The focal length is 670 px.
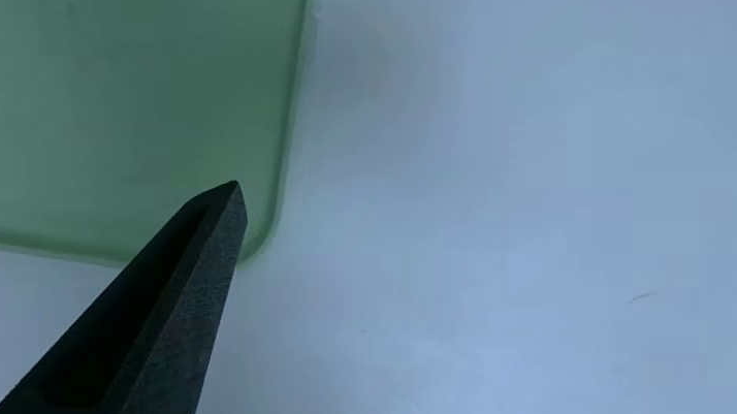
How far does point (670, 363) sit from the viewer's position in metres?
0.343

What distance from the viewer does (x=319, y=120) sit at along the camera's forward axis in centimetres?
33.8

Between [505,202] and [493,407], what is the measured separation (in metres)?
0.107

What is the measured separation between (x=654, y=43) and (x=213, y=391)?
289 mm

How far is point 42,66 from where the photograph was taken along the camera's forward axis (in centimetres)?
33.3

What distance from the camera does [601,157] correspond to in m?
0.343

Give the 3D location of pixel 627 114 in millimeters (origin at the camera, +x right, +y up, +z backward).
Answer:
(137, 49, -343)

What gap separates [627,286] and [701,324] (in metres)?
0.048

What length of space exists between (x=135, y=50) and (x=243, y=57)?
0.164 ft

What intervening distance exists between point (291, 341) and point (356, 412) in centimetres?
4.9

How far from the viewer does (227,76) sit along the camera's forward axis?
336 millimetres

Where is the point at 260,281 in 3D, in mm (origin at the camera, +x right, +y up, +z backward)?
(-52, -37, -337)

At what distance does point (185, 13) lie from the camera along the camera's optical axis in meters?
0.336

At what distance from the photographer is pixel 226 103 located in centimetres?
33.6

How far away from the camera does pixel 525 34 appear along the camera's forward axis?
13.44 inches

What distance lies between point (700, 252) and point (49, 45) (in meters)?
0.343

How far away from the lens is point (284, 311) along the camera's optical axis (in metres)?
0.338

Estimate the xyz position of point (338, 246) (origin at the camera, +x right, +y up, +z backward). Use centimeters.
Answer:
(-1.4, -2.0, -33.8)
